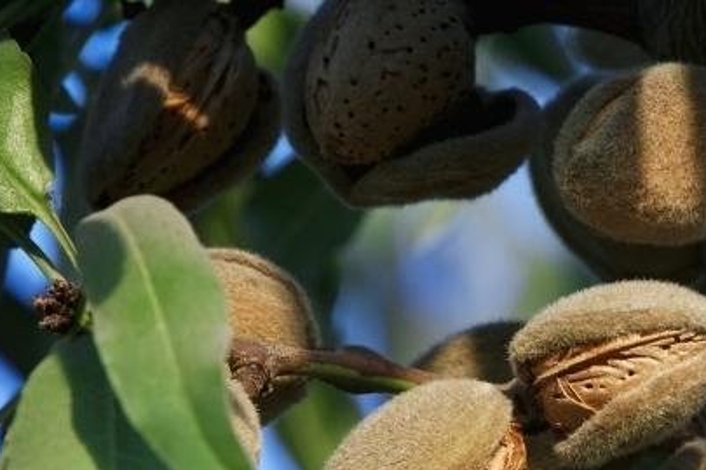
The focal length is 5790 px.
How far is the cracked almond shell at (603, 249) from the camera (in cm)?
105.7
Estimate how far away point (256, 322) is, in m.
1.000
